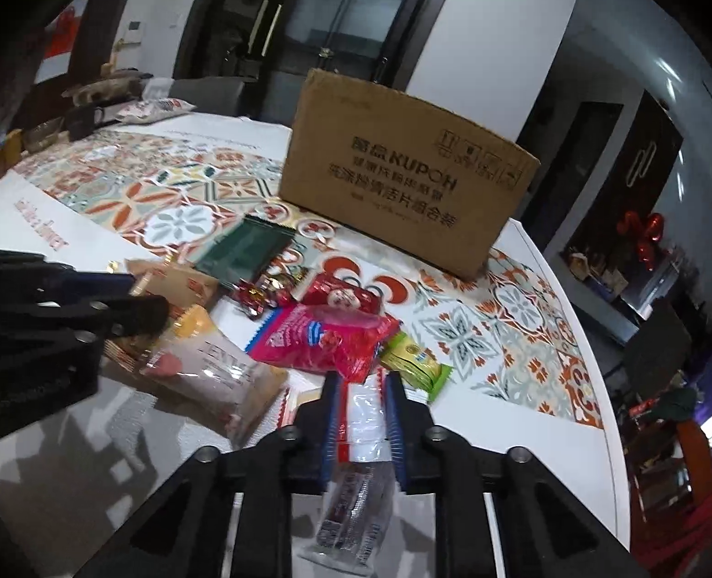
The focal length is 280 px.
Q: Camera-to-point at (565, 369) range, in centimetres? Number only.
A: 23.1
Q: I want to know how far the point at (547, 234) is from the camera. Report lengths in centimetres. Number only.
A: 236.8
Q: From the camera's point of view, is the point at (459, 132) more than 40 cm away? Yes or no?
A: no
